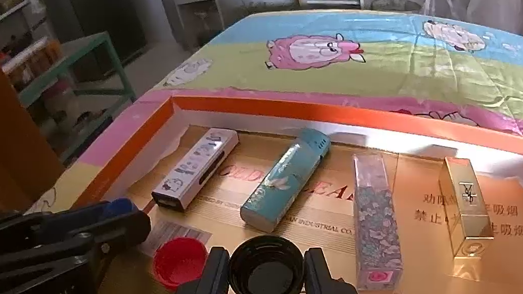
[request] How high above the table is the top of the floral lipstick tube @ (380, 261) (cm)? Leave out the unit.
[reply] 2.2
